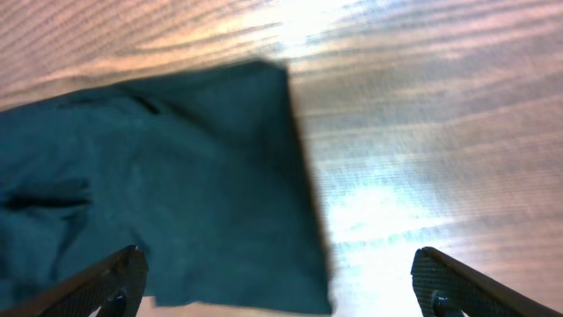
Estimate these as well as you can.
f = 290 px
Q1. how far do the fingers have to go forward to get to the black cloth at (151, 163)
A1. 142 mm

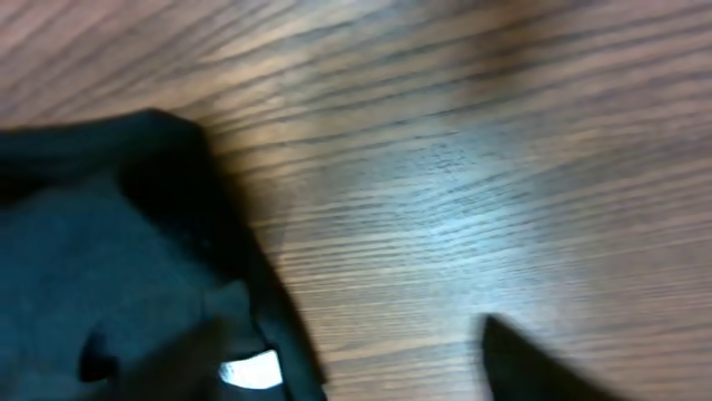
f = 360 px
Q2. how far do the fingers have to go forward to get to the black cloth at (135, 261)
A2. 55 mm

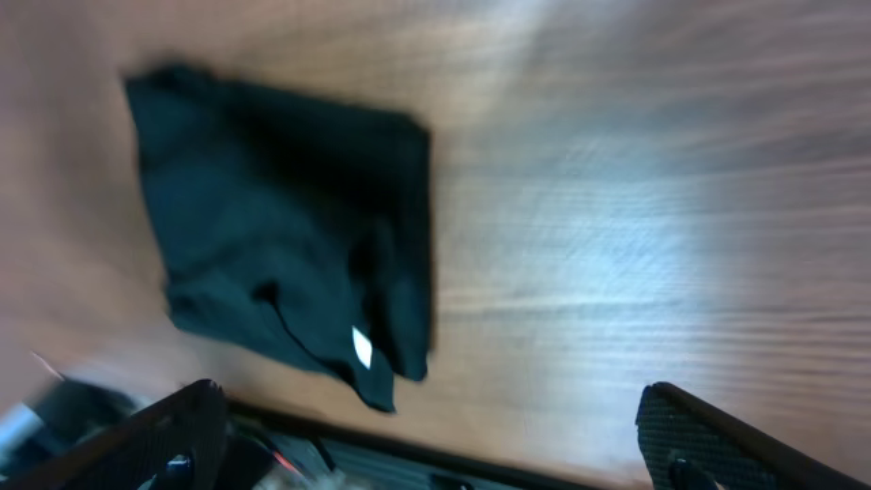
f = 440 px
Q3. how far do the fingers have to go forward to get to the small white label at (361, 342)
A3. 167 mm

